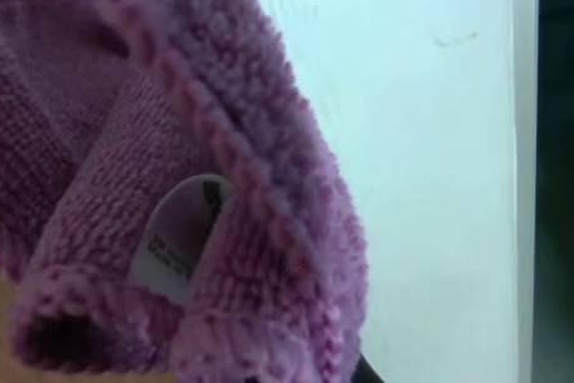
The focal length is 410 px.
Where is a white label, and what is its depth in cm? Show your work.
Position in the image: (185, 214)
Opposite edges: (155, 291), (203, 174)
Span in pixels = √((203 − 155)² + (291 − 174)²) = 126 px
Actual span ≈ 2.5 cm
Distance = focal length × actual span ÷ span in pixels = 410 × 2.5 ÷ 126 = 8.1 cm
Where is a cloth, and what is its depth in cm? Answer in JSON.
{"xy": [88, 85], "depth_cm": 9.6}
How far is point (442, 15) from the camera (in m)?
0.359
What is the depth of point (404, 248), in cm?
54.6
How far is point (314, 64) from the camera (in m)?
0.418
